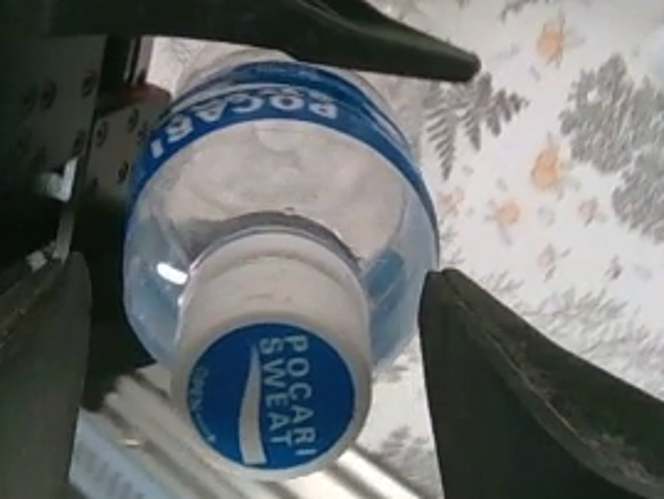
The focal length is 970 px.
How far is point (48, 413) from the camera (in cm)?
12.0
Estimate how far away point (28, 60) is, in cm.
19.7
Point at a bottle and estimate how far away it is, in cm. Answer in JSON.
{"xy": [285, 240], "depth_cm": 15.4}
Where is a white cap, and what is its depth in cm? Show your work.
Position in the image: (272, 371)
Edges: (272, 230), (272, 478)
Size in the image = 478 - 230 = 248 px
Actual size ≈ 3.7 cm
Depth = focal length · actual size / size in the image = 970 · 3.7 / 248 = 14.5 cm
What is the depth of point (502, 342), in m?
0.108
